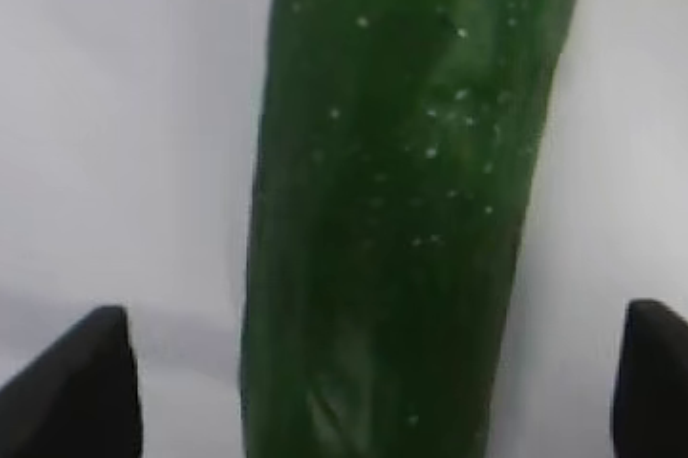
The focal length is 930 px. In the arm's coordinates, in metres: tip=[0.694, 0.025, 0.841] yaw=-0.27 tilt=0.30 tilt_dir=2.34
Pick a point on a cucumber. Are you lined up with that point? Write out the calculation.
Cucumber: at (415, 187)
Where the gripper would land: (400, 311)
Offset right in the image ≈ 0.002 m
Offset up in the image ≈ 0.019 m
Image right, in the arm's axes = (cos(yaw), sin(yaw)) = (cos(-0.27), sin(-0.27)) = (0.964, -0.267)
Image up, in the arm's axes = (-sin(yaw), cos(yaw)) = (0.267, 0.964)
Move = offset right × image right + offset up × image up = 0.002 × (0.964, -0.267) + 0.019 × (0.267, 0.964) = (0.007, 0.018) m
Target = tip + move = (0.694, 0.025) + (0.007, 0.018) = (0.701, 0.043) m
Length of the move = √(0.007² + 0.018²) = 0.019 m
Lined up (within 0.02 m)? 0.019 < 0.02, so yes
